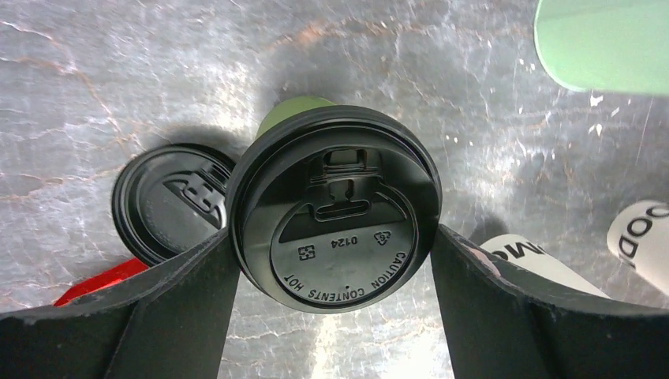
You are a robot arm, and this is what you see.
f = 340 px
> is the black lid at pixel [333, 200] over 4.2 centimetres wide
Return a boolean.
True
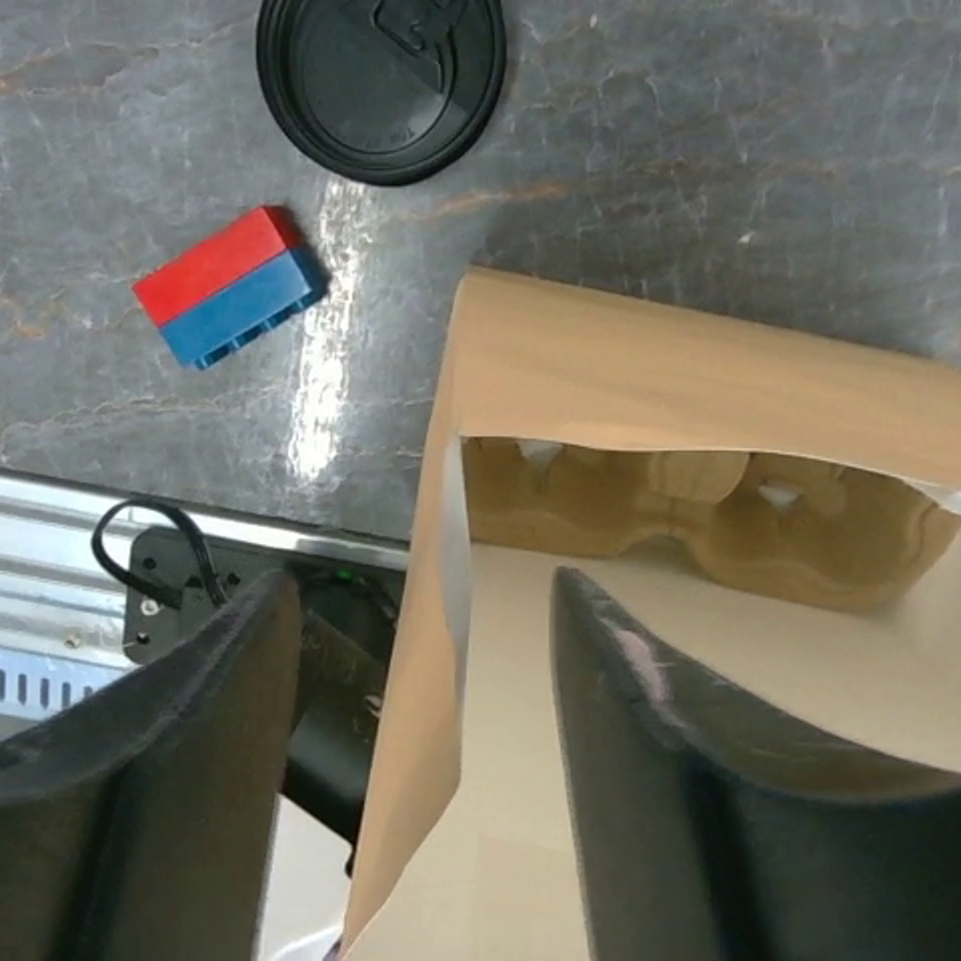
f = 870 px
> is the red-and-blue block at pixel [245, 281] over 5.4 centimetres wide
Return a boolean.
False
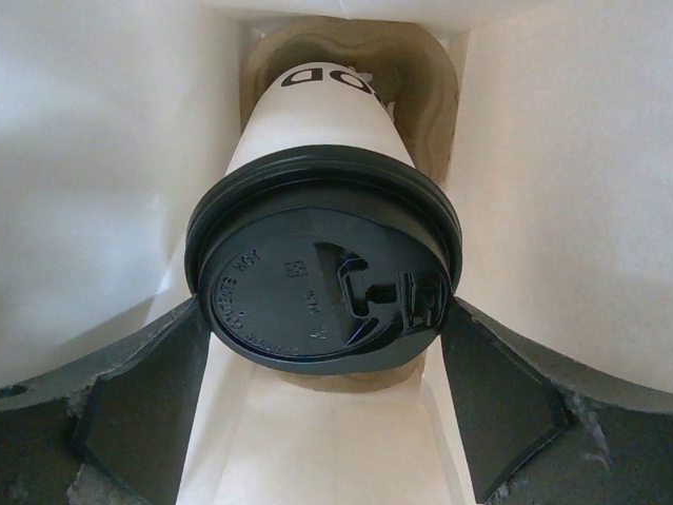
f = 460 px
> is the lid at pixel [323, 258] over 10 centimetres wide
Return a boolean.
False
